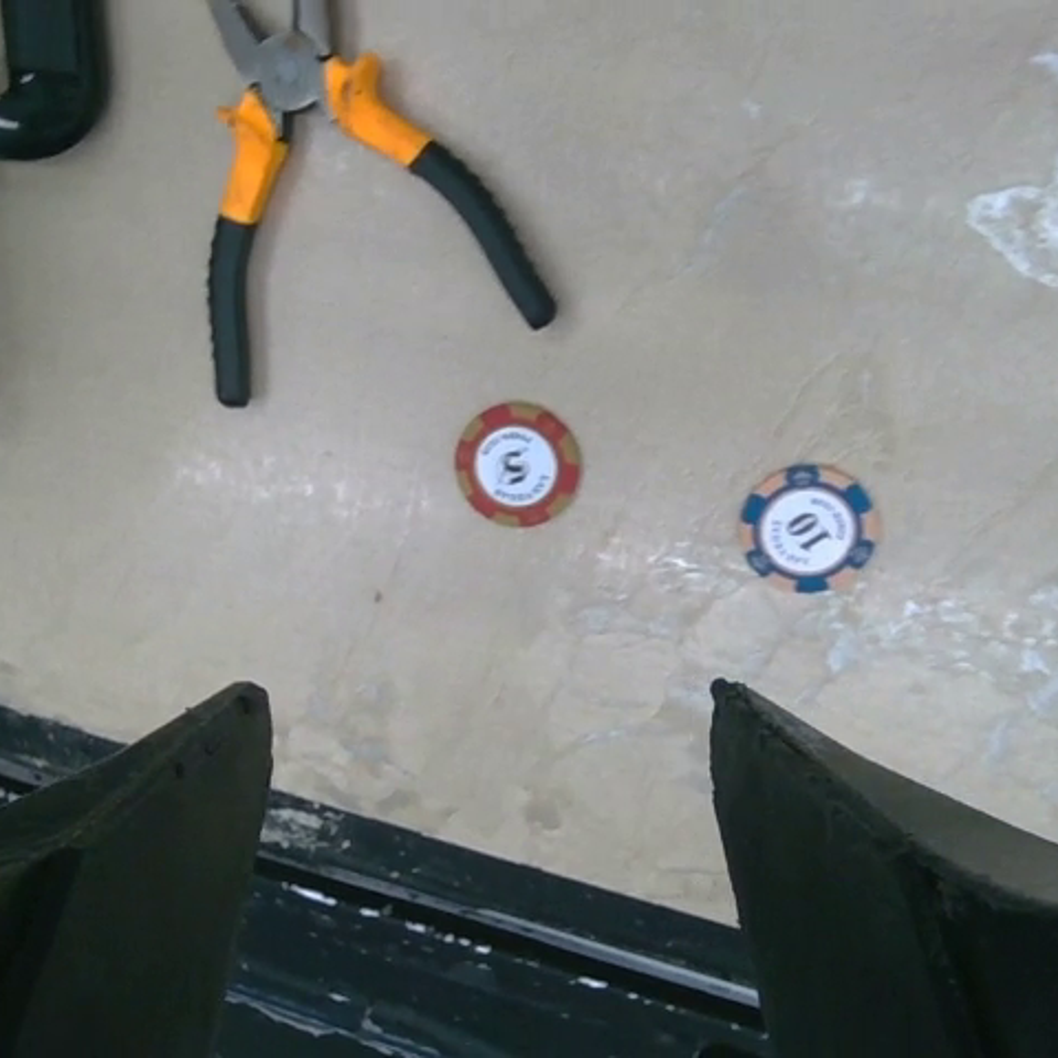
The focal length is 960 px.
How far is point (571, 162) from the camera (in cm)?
27.3
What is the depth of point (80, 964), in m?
0.078
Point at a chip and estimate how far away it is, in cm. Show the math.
Location: (810, 519)
Edge pixels: (741, 529), (880, 529)
Apparent span = 880 - 741 = 139 px
Actual span ~ 4.0 cm
Distance = focal length * actual span / apparent span = 960 * 4.0 / 139 = 27.6 cm
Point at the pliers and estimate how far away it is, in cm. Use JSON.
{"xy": [292, 67], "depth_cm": 27.1}
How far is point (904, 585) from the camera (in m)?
0.290
